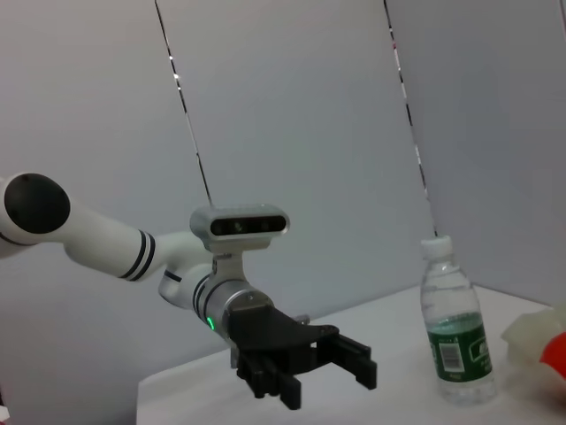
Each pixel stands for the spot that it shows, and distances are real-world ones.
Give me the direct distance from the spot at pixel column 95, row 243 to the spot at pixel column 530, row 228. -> approx. 594 millimeters
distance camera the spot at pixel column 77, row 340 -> approx. 891 millimeters
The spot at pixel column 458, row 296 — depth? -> approx. 569 millimeters
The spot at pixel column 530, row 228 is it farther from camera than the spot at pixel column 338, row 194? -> no
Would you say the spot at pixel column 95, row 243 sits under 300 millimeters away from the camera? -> no
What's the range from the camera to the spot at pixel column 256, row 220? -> approx. 565 millimeters
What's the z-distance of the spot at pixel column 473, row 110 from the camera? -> approx. 837 millimeters
